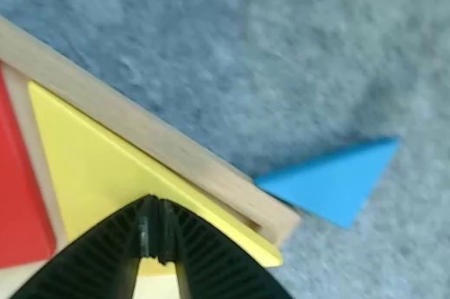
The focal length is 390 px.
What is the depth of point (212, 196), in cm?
12.9
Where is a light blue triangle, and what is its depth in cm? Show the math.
Position in the image: (333, 180)
Edges: (324, 155), (347, 227)
Apparent size = √((347 - 324)² + (227 - 155)²) = 76 px
Actual size ≈ 2.5 cm
Distance = focal length × actual size / apparent size = 390 × 2.5 / 76 = 12.8 cm
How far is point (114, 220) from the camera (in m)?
0.106
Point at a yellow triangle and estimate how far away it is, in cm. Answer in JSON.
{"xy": [91, 164], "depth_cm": 12.0}
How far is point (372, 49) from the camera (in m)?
0.123
